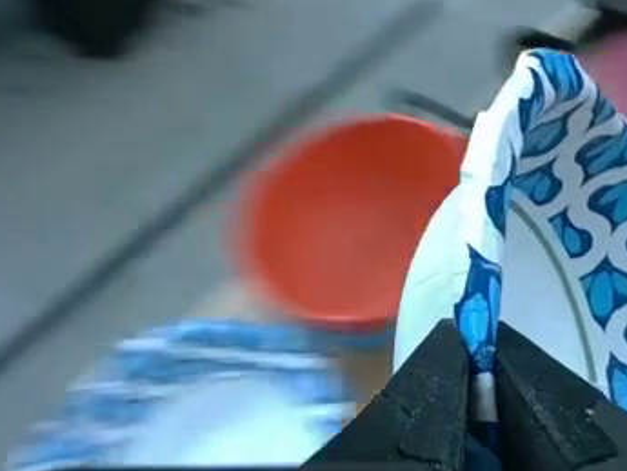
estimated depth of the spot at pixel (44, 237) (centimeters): 199.2
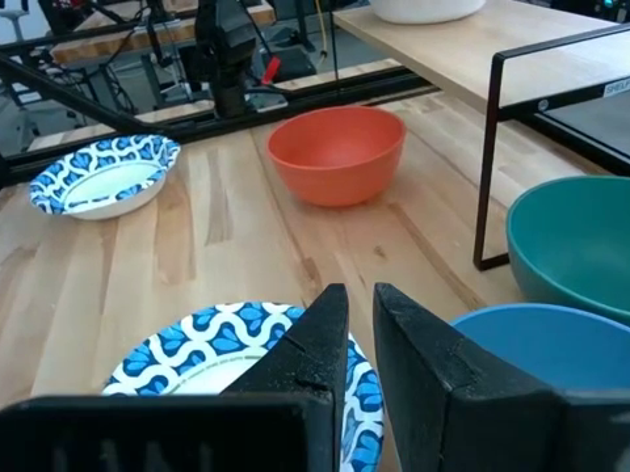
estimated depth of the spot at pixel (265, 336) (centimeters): 30.7
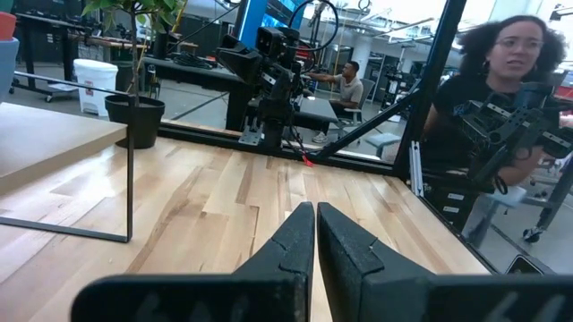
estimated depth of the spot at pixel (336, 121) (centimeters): 116.0
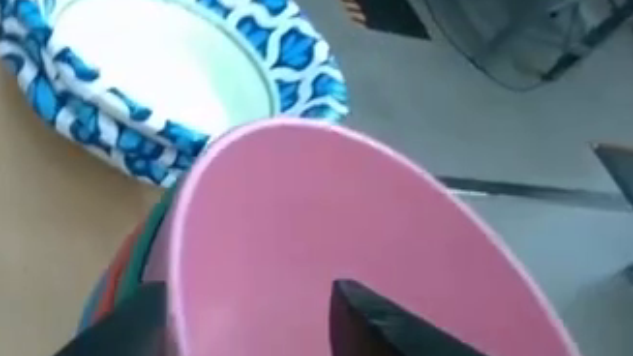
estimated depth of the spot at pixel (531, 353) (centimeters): 20.0
